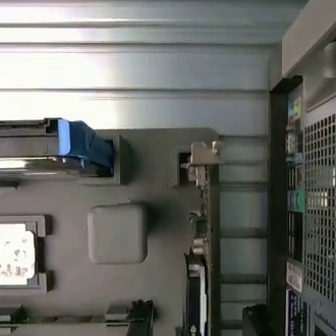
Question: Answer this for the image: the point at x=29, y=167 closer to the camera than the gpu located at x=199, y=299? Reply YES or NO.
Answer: YES.

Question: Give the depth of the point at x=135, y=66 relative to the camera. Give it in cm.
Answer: About 35.1 cm.

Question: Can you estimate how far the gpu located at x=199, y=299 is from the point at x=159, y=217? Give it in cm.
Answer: About 9.7 cm.

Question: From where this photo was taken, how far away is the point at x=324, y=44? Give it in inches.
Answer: About 9.0 in.

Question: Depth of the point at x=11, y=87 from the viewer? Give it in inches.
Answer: About 13.9 in.

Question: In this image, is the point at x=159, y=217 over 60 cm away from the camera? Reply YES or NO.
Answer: NO.

